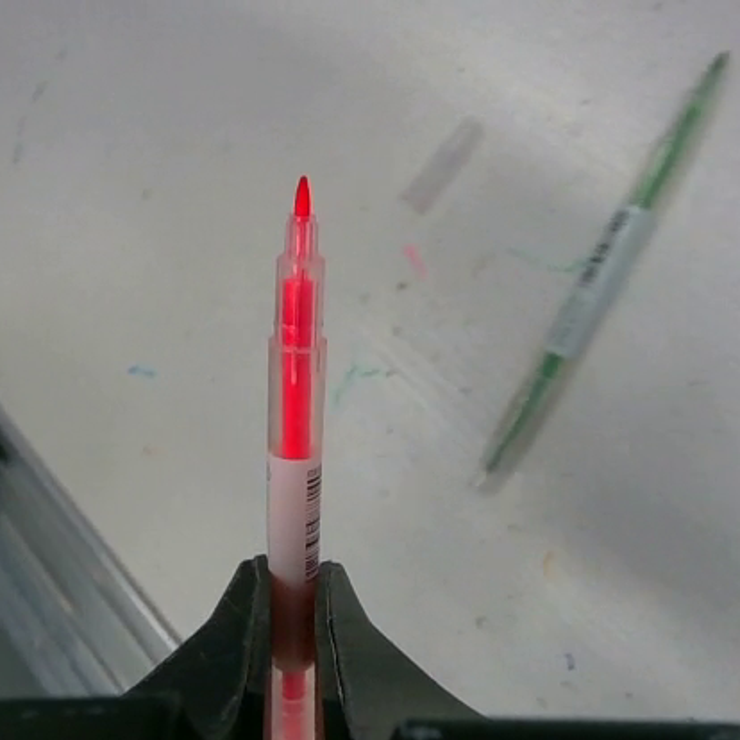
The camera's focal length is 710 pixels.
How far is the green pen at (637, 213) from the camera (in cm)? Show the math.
Actual size ≈ 14.0 cm
Edges: (492, 474), (727, 53)
Size in pixels = √((727 - 492)² + (474 - 53)²) = 482 px
Distance from the camera = focal length · actual size / size in pixels = 710 · 14.0 / 482 = 20.6 cm
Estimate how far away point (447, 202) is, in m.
0.24
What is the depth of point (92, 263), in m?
0.34
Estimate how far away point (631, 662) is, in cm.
22.1
